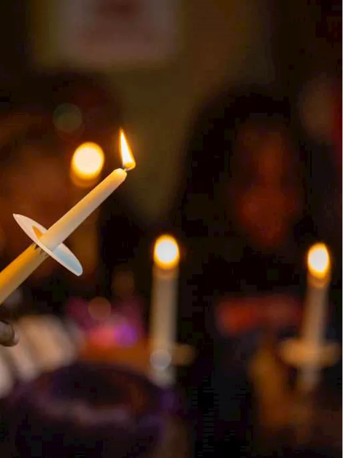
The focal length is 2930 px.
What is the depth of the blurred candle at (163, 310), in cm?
288.5
